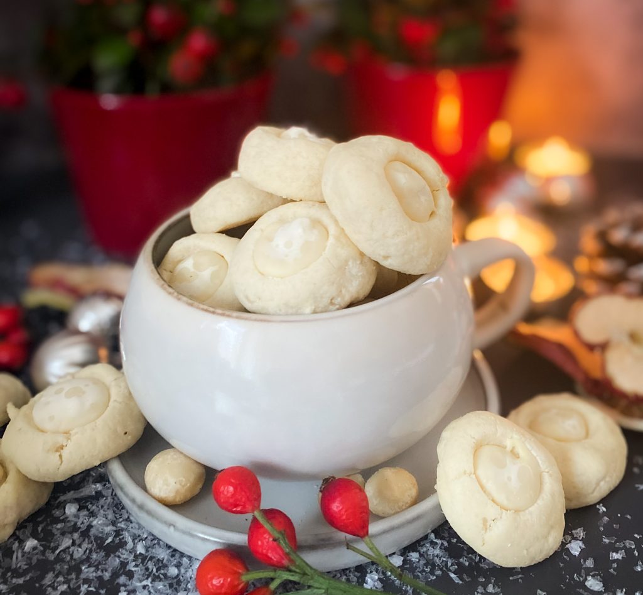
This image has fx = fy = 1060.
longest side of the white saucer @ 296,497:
121 millimetres
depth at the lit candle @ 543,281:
527 millimetres
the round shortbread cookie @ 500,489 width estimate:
51 millimetres
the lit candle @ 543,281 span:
46 millimetres
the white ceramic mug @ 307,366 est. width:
126 millimetres
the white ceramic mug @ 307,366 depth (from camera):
320 millimetres
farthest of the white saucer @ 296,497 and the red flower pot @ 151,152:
The red flower pot
